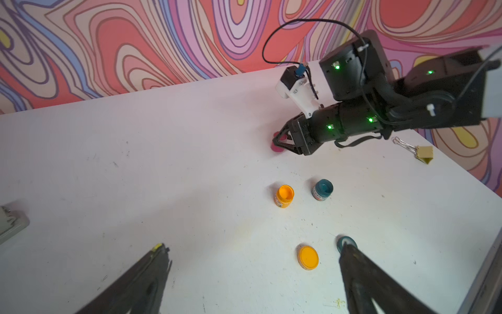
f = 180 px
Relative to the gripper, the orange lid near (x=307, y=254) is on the right.
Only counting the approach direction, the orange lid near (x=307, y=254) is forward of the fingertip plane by 12.8 centimeters.
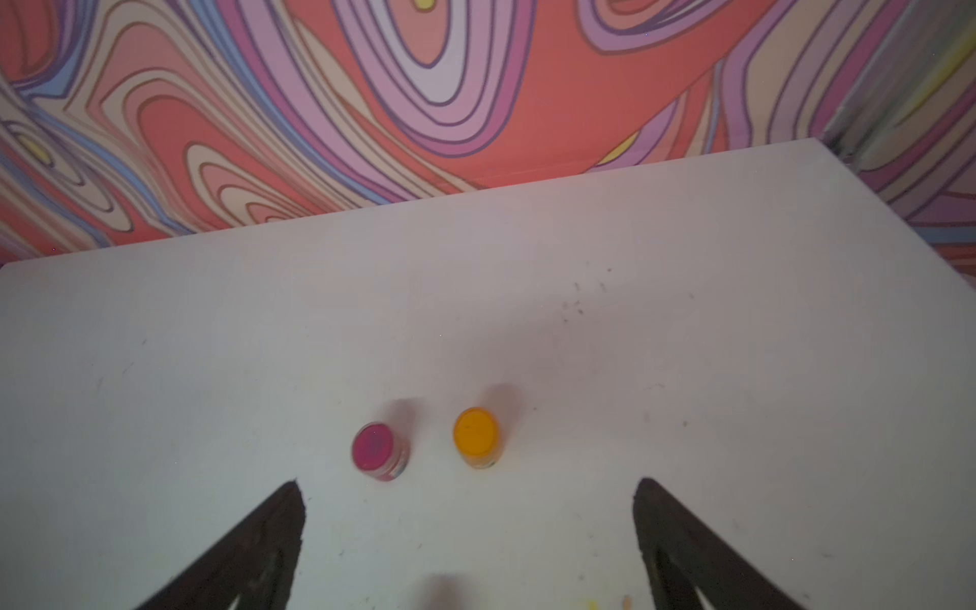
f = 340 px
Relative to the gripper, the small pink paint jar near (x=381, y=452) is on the left.
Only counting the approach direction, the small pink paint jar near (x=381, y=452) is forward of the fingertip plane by 10.7 centimeters.
